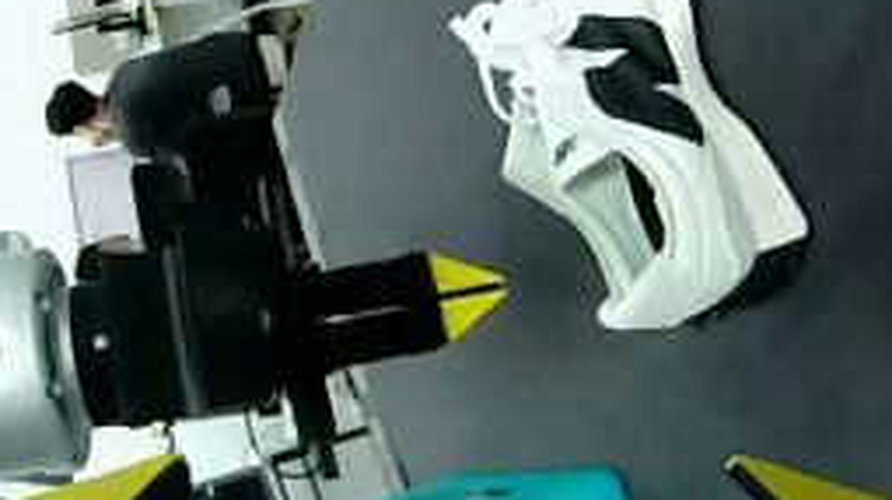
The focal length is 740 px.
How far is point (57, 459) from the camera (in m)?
0.242
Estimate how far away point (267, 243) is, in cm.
25.4
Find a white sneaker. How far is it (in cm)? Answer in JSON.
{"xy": [624, 141], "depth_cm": 37.8}
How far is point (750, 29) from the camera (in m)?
0.386
